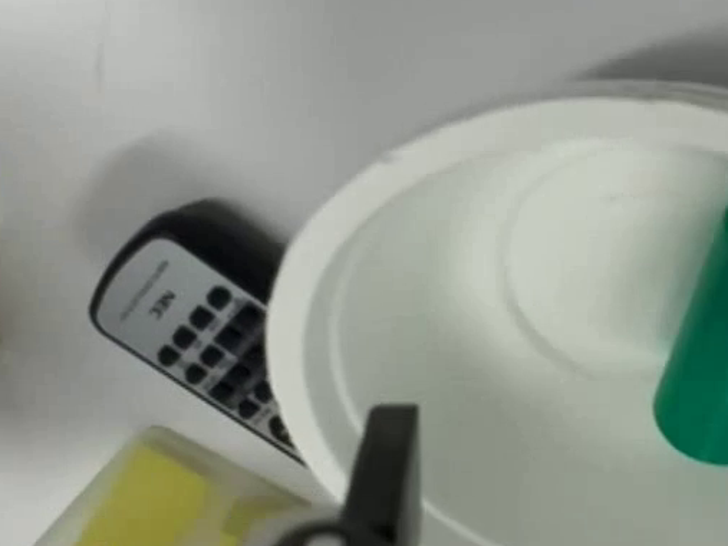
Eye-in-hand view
Q1. Locate a bowl with one point.
A1. (510, 453)

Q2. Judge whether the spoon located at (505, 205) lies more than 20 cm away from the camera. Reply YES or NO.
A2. I can't spot any spoon.

